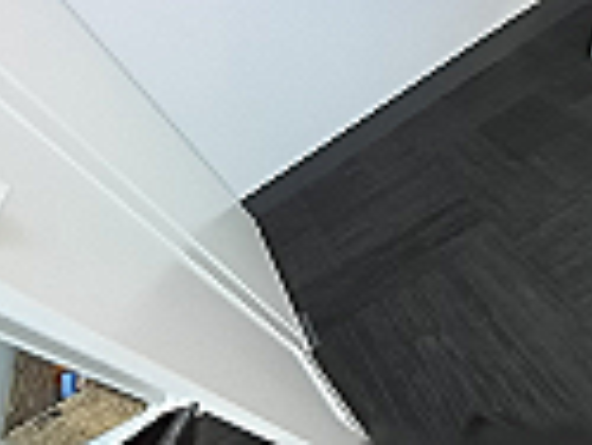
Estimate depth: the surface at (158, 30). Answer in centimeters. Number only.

92

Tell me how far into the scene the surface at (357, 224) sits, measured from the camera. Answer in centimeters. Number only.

116

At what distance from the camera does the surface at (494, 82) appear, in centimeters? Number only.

128

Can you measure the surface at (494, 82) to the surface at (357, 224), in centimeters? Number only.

60

